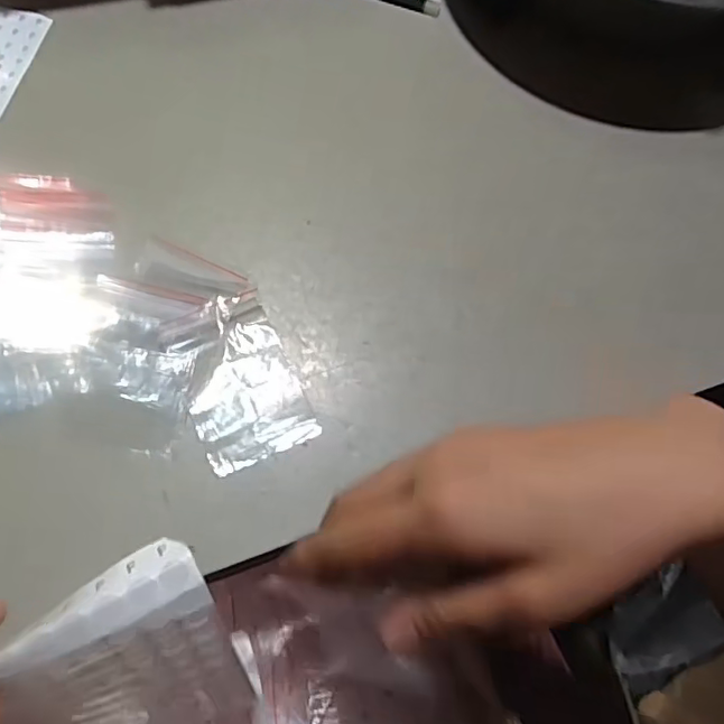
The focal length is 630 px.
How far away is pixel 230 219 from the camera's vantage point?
0.361 m

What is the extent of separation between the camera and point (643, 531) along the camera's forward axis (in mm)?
220

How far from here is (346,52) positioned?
0.436 meters

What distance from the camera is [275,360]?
13.21 inches

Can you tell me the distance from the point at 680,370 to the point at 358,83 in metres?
0.265

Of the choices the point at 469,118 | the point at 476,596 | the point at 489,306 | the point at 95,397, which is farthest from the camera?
the point at 469,118

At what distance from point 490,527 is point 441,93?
0.313m

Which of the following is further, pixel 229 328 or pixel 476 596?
pixel 229 328

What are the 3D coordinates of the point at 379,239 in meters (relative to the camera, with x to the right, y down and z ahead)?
(0.007, -0.072, 0.383)

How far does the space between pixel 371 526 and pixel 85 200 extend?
24.3 centimetres

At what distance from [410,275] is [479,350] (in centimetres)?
5.8

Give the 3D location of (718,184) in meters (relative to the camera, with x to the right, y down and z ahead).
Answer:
(0.222, -0.112, 0.456)

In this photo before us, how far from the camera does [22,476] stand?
0.292 metres

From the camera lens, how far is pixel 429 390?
0.342 metres

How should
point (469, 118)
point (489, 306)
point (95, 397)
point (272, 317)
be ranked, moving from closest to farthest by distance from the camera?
1. point (95, 397)
2. point (272, 317)
3. point (489, 306)
4. point (469, 118)

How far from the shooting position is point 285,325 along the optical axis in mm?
345

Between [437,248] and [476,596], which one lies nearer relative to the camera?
[476,596]

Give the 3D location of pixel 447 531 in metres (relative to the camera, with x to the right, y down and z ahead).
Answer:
(0.028, 0.060, 0.226)

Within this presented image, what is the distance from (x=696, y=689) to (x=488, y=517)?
62.1 centimetres

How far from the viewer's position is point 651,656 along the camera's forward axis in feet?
2.319

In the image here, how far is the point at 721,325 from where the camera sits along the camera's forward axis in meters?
0.411

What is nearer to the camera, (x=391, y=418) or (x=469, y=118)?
(x=391, y=418)
